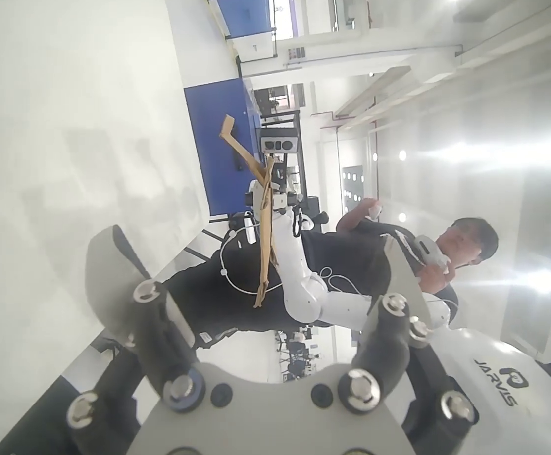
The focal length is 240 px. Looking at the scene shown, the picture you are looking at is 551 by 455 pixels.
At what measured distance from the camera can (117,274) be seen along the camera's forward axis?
8.6cm

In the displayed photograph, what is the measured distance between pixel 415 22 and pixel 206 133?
6266 millimetres

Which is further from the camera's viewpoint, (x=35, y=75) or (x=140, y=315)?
(x=35, y=75)

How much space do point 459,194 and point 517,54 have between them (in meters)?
2.594

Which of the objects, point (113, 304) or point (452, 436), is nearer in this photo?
point (452, 436)

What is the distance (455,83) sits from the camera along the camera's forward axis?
4779 mm

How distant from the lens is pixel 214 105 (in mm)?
716

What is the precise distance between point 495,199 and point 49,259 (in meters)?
5.825

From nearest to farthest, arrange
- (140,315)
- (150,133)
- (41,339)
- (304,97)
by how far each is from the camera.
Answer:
(140,315) → (41,339) → (150,133) → (304,97)

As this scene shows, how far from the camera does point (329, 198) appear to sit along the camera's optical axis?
24.814ft

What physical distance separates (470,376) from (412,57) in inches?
264.28

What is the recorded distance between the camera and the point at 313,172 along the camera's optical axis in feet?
24.336

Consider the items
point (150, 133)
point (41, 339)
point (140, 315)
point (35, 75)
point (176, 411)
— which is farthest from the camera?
point (150, 133)

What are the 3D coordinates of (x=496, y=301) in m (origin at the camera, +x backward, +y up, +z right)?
(-4.079, -1.353, 4.041)

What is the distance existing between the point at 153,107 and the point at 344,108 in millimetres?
7922

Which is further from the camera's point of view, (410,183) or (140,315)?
(410,183)

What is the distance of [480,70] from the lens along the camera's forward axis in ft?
13.888

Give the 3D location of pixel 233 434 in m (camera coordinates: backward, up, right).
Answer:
(-0.049, -0.046, -0.009)

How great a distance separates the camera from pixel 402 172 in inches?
253.85

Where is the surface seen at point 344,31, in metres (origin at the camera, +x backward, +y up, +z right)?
(-5.015, 4.262, 1.495)

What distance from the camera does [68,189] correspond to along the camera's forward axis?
0.242m

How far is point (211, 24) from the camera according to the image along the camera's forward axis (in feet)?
12.648
